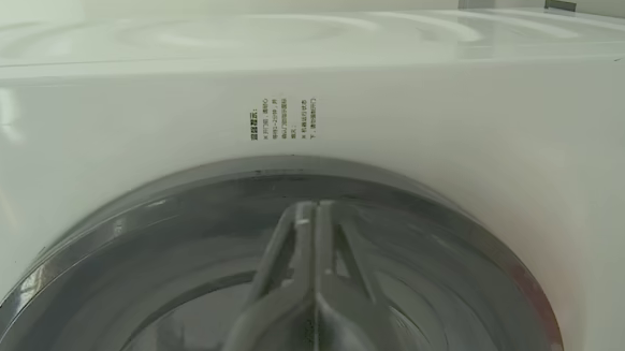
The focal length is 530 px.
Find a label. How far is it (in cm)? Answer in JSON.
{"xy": [281, 119], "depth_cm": 36.0}
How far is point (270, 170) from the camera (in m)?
0.356
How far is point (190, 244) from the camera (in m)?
0.369
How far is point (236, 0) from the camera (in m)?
0.887
